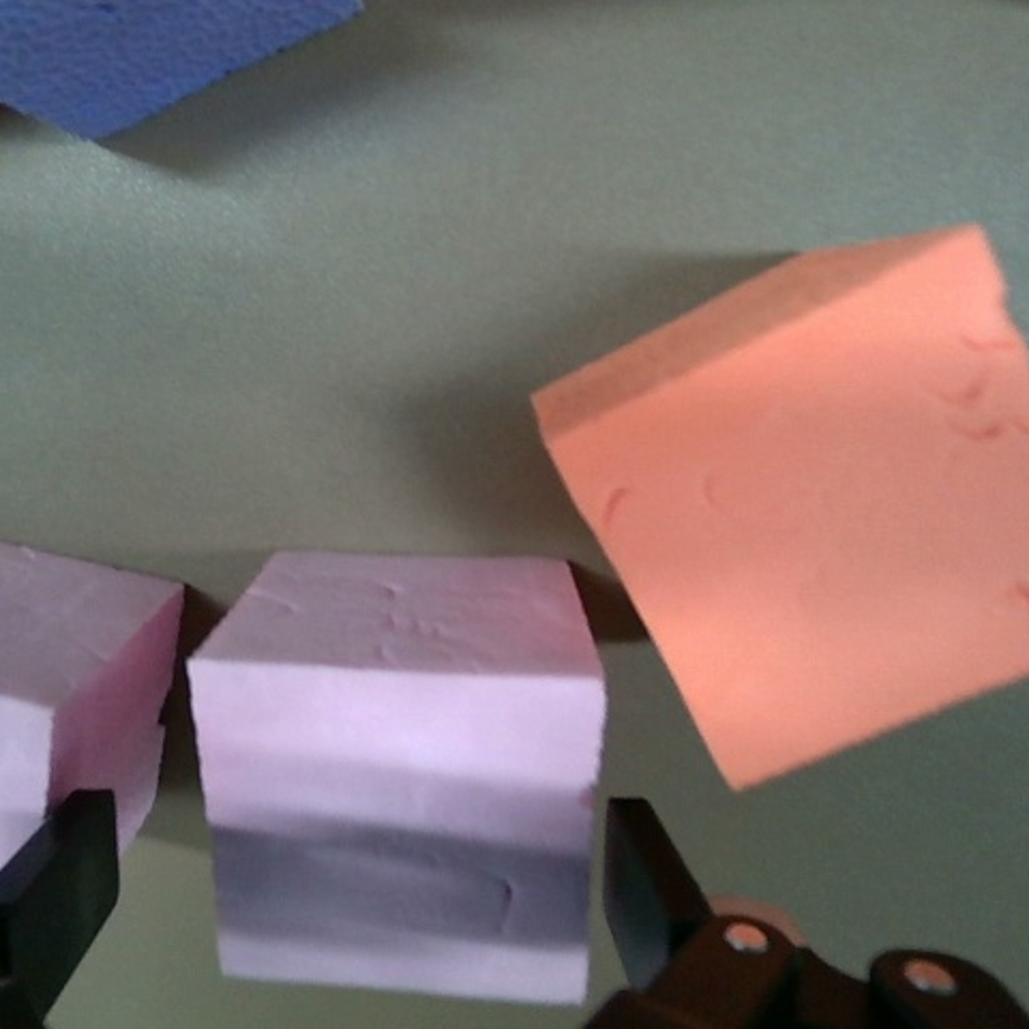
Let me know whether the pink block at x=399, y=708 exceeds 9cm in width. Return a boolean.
False
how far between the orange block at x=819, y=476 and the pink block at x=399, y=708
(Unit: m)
Around 0.068m
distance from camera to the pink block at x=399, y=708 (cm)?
Around 12.6cm
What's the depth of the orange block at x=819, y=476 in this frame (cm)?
Around 11.1cm
